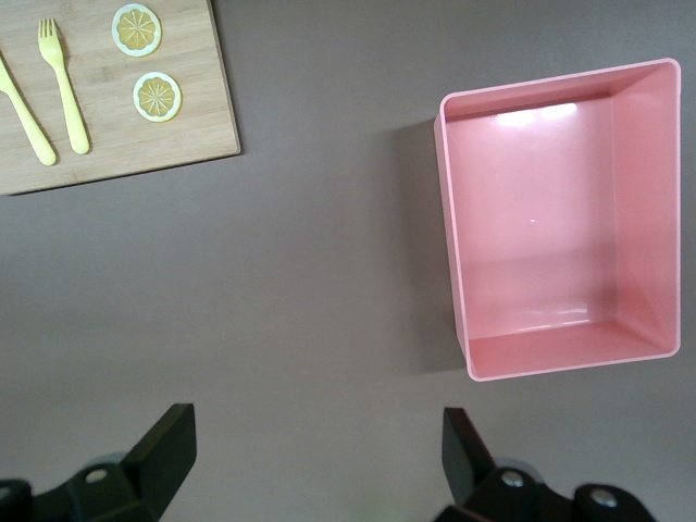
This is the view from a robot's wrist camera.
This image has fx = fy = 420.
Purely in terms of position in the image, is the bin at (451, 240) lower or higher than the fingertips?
higher
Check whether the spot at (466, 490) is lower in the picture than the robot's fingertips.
yes
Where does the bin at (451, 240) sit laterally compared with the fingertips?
right 13.2 cm
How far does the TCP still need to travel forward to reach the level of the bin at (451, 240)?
33.4 cm
